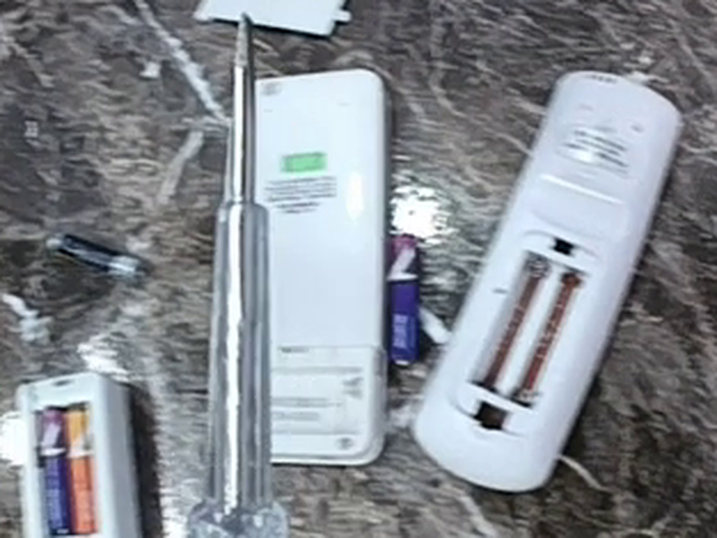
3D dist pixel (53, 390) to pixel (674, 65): 25.4 centimeters.
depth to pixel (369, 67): 29.7 centimeters.
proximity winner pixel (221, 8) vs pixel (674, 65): Pixel (674, 65).
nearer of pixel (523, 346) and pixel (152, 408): Pixel (523, 346).
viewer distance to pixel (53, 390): 25.6 centimeters.
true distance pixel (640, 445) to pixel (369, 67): 16.9 centimeters.
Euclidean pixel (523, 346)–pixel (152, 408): 13.0 centimeters.
